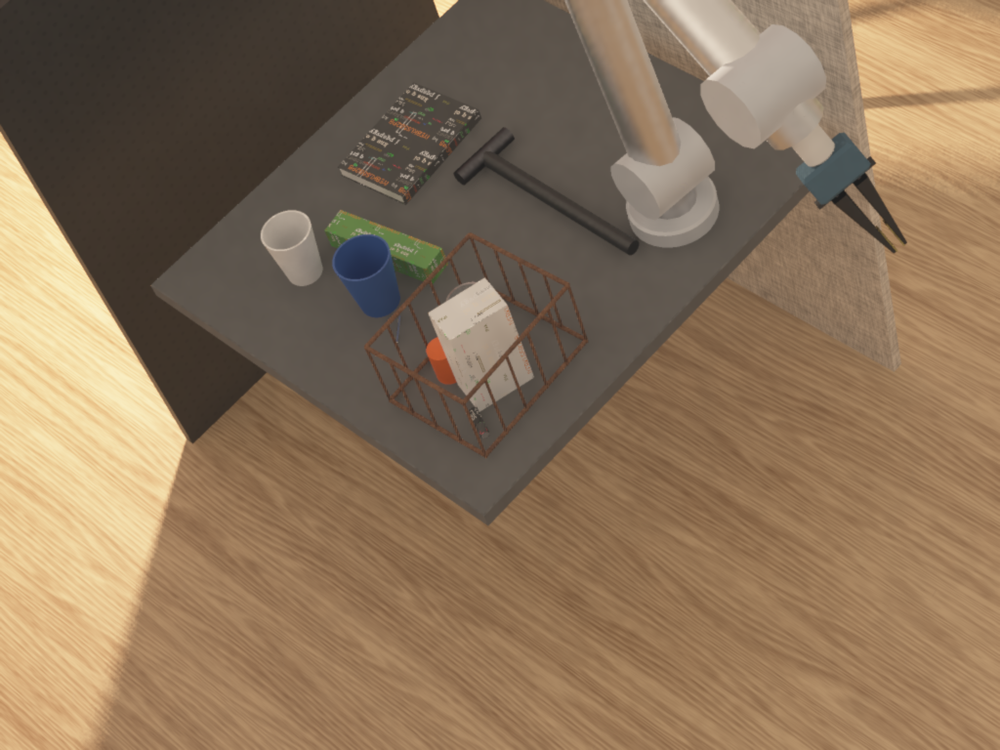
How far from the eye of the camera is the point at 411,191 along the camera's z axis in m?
3.456

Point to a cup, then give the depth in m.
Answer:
[368, 273], 3.349 m

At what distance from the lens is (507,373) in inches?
124.60

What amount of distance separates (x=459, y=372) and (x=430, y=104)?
590mm

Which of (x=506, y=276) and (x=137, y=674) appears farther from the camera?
(x=137, y=674)

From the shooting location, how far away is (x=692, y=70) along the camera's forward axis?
11.652 ft

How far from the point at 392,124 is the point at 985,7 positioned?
1.348 meters

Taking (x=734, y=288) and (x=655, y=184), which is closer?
(x=655, y=184)

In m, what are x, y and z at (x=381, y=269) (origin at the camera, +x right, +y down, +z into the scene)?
(-0.173, -0.155, 3.249)

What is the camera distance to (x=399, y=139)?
3515mm

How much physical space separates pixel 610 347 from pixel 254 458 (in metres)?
1.033

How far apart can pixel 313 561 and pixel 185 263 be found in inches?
25.22

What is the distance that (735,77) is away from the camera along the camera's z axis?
264.0 cm

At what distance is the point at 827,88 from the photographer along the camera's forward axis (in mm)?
3298

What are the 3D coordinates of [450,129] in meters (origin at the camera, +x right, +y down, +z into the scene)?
(-0.078, -0.387, 3.502)

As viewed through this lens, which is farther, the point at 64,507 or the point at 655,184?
the point at 64,507

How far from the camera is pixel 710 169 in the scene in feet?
10.611

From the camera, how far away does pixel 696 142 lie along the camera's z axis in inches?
126.14
